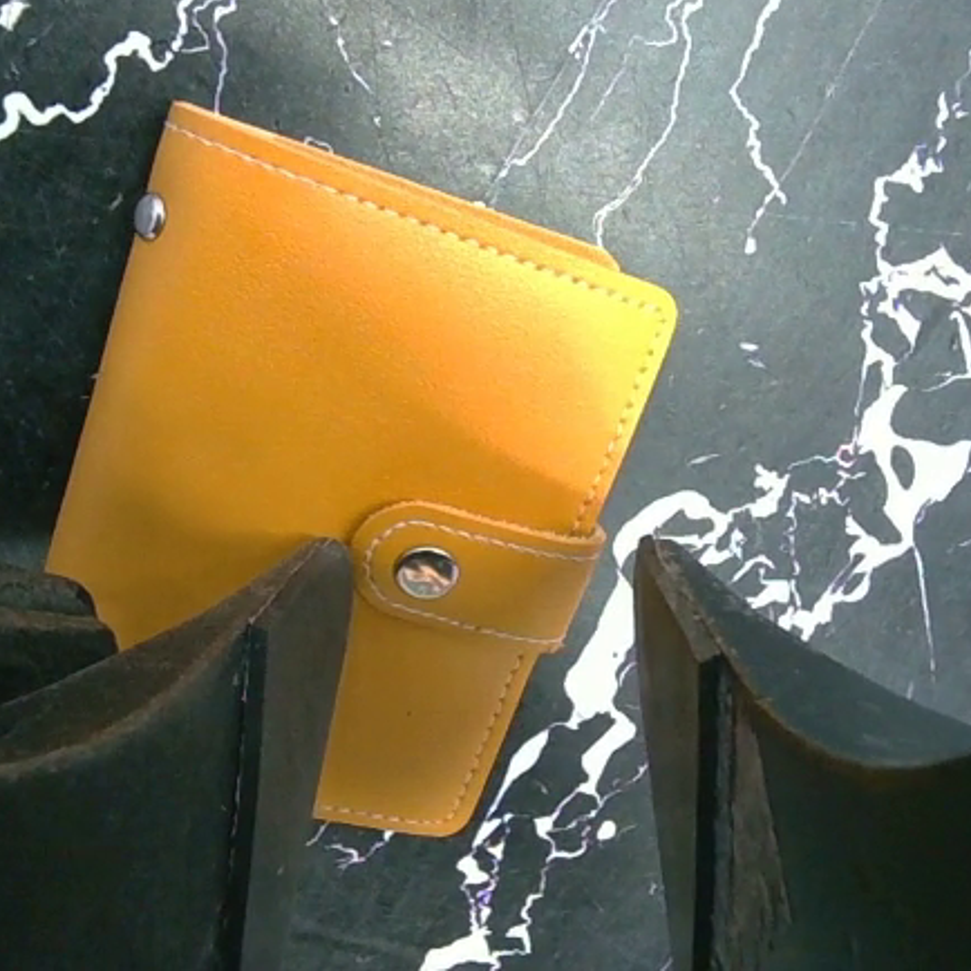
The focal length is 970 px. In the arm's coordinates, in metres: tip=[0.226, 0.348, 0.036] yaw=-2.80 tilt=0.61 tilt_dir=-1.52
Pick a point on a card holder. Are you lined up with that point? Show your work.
Card holder: at (383, 354)
Going straight down, the gripper lands at: (483, 558)
Error right in the picture ≈ -0.014 m
Error up in the picture ≈ 0.033 m
Picture right, in the arm's axes = (cos(yaw), sin(yaw)) = (cos(-2.80), sin(-2.80)) = (-0.942, -0.335)
Picture up, in the arm's axes = (-sin(yaw), cos(yaw)) = (0.335, -0.942)
Move = error right × picture right + error up × picture up = -0.014 × (-0.942, -0.335) + 0.033 × (0.335, -0.942) = (0.024, -0.026) m
New position = tip + move = (0.226, 0.348) + (0.024, -0.026) = (0.250, 0.322) m
Distance to move = √(0.024² + (-0.026)²) = 0.035 m
Lined up (within 0.02 m)? 0.035 ≥ 0.02, so no
